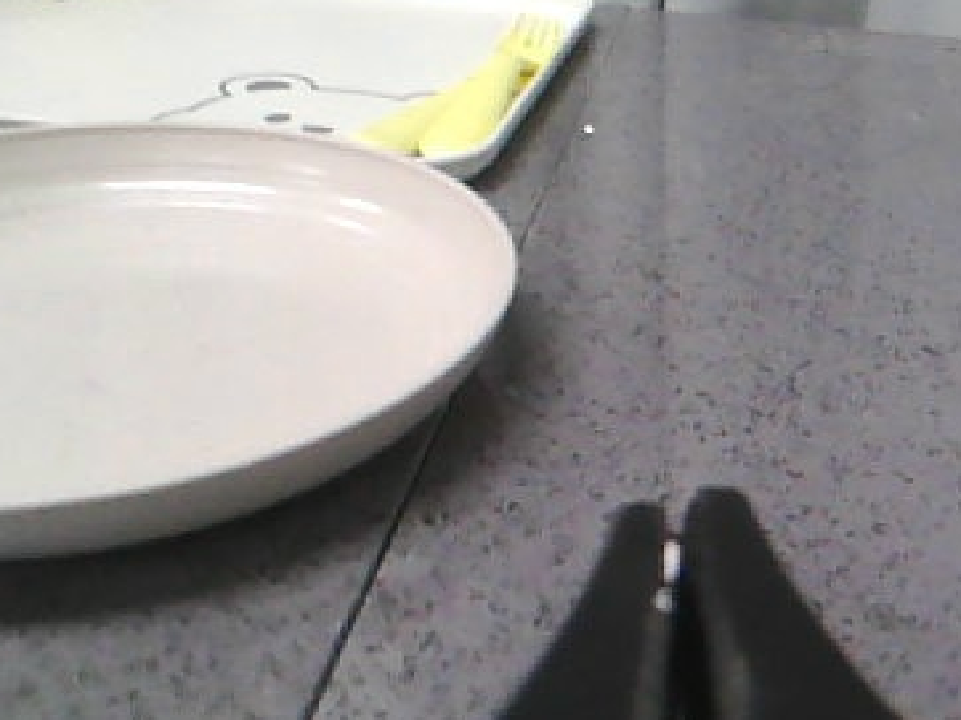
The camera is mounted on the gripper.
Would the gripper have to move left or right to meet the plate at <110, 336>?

left

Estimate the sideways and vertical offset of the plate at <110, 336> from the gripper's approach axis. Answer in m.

0.145 left and 0.068 down

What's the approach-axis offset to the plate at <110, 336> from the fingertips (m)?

0.202

